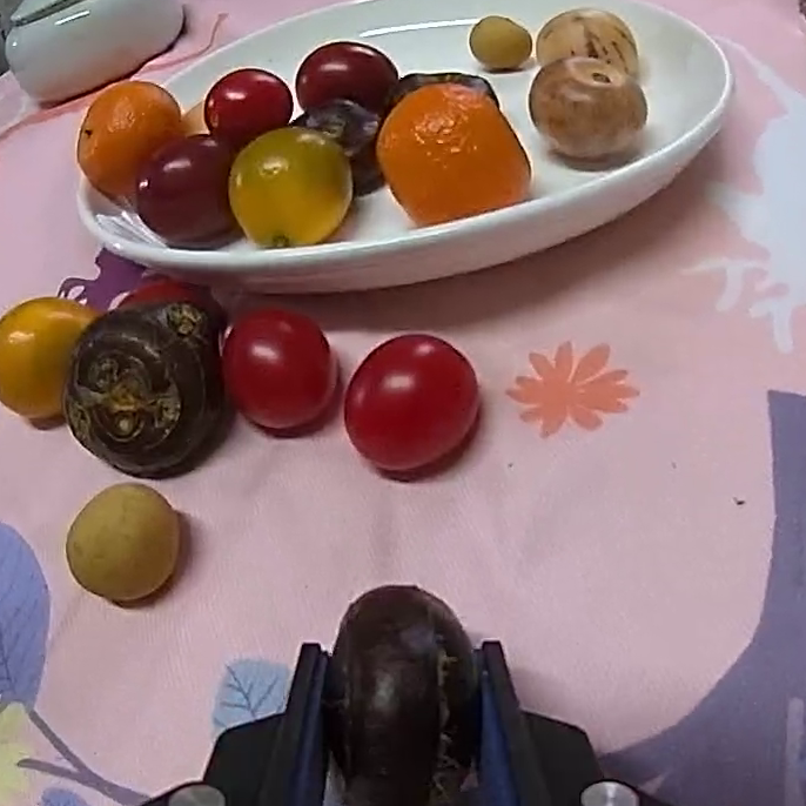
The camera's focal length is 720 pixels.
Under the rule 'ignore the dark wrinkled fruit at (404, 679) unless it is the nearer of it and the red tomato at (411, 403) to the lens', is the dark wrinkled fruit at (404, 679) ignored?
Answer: no
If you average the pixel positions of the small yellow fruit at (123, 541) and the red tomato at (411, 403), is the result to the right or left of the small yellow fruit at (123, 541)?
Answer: right
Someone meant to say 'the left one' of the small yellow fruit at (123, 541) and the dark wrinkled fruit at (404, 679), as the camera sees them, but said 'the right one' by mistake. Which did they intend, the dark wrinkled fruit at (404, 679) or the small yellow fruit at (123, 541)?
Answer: the small yellow fruit
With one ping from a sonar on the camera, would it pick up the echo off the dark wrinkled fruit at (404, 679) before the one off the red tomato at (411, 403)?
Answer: yes
